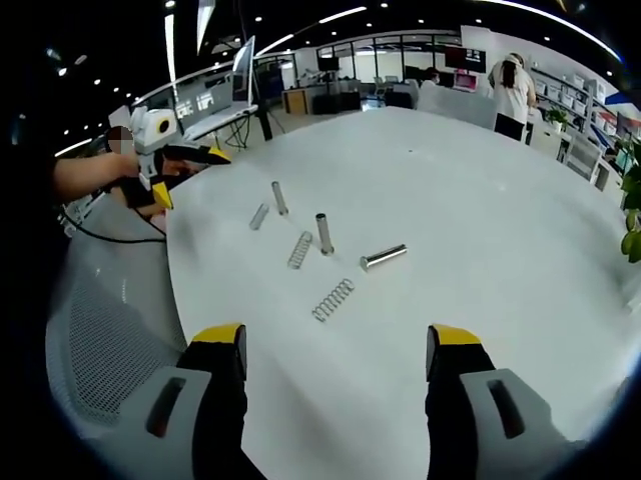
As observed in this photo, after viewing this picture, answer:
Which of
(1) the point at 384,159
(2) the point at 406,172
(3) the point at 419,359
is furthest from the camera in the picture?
(1) the point at 384,159

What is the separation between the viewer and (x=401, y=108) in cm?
102.1

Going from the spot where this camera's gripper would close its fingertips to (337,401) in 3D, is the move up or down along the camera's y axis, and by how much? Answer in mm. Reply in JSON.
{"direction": "down", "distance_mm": 77}

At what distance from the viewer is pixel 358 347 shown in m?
0.174

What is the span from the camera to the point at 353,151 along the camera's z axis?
519mm

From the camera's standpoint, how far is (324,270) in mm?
247

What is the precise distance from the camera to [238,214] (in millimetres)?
365

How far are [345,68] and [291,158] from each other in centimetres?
545.3

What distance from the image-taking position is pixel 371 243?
0.270 metres

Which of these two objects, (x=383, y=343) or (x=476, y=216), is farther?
(x=476, y=216)

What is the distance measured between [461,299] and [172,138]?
49.1cm

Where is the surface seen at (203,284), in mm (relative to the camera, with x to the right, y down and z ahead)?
(-172, 66, 250)

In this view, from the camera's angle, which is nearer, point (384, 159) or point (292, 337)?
point (292, 337)

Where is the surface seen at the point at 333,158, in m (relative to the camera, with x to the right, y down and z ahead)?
(0.009, -0.191, 0.495)

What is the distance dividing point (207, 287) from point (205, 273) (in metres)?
0.028

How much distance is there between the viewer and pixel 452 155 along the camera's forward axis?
462mm

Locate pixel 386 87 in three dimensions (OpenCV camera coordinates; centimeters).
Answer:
(133.2, -349.5, 395.0)

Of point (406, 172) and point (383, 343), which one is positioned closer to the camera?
point (383, 343)

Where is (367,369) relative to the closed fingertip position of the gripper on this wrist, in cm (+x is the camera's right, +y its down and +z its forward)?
(2.9, 5.5, 3.1)

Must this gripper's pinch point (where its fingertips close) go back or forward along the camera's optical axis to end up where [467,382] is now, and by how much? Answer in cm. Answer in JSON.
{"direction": "back", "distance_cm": 7.6}

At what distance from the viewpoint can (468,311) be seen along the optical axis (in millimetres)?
177

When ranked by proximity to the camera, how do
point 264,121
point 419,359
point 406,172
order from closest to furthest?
point 419,359
point 406,172
point 264,121

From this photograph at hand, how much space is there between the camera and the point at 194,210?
410 mm

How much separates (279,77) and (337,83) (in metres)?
1.570

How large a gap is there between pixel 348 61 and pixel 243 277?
19.290 ft

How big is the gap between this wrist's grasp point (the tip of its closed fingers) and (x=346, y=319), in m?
0.076

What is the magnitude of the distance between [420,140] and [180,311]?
2.304ft
